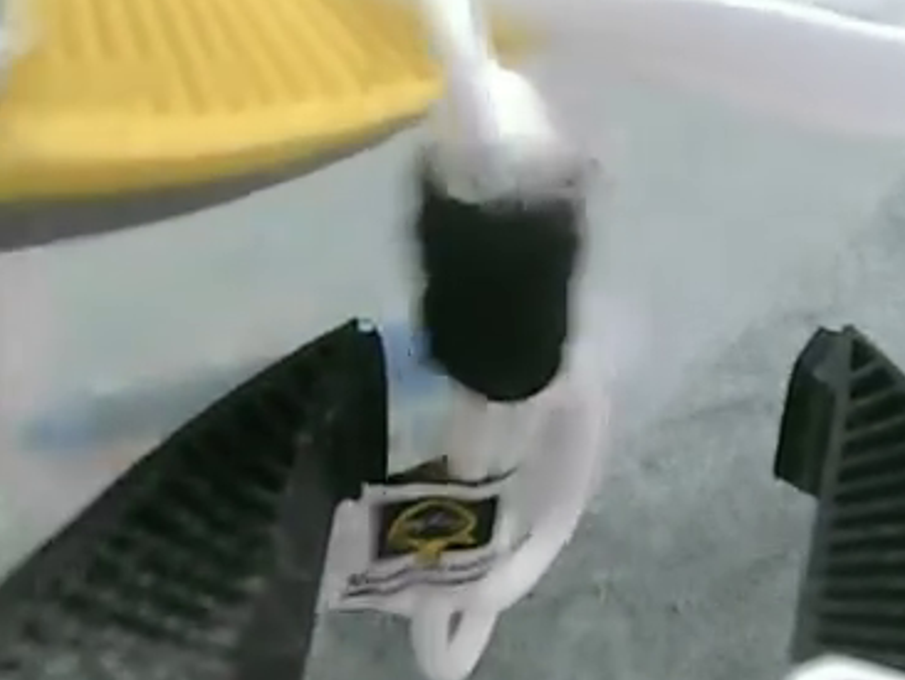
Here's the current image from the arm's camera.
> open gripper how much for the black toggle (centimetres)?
approx. 1.6 cm
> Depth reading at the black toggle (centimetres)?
approx. 12.1 cm
